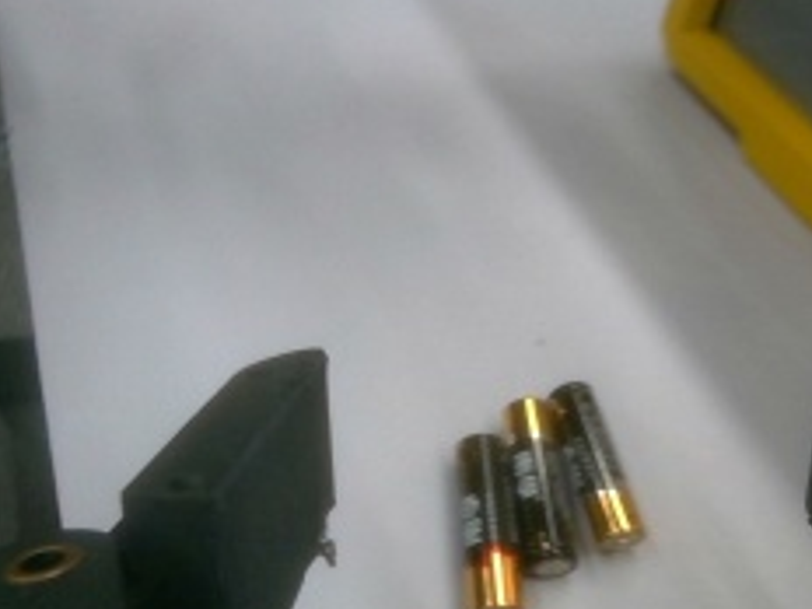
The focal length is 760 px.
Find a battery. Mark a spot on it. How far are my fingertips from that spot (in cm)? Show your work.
Where the fingertips would meet: at (562, 405), depth ≈ 11.2 cm
Battery: at (593, 463), depth ≈ 20.6 cm
Forward = object depth − fingertip depth = 20.6 − 11.2 = 9.4 cm
Right of the fingertips ≈ 1.6 cm
Down from the fingertips ≈ 2.3 cm
Straight-line distance = √(forward² + right² + down²) = √(9.4² + 1.6² + 2.3²) = 9.8 cm
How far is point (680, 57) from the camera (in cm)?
34.7
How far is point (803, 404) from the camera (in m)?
0.247
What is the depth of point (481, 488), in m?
0.198
